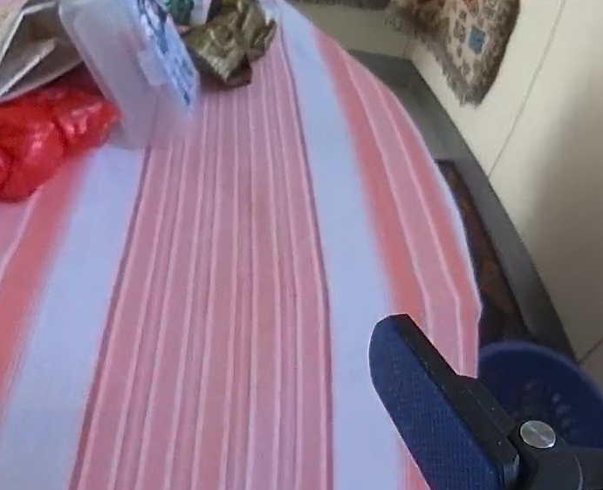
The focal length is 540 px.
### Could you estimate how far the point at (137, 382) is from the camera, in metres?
0.171

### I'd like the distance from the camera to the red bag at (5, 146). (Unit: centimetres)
19.5

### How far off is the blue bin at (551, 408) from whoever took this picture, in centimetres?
54.0

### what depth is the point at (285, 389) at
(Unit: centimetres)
18.4

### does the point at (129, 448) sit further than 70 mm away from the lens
yes

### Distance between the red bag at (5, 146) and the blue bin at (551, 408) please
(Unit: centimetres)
58.2

